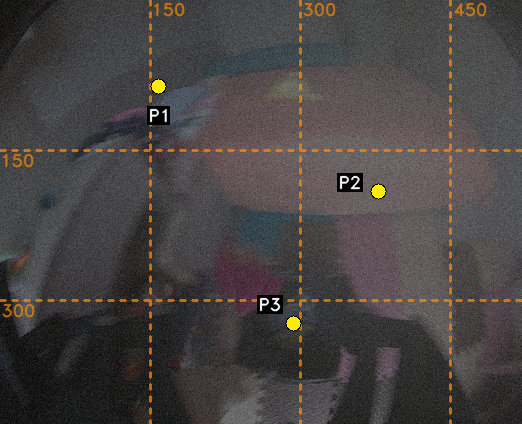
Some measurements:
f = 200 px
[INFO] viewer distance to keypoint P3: 678 millimetres
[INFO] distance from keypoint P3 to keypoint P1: 1594 millimetres
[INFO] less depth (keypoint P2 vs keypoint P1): keypoint P2
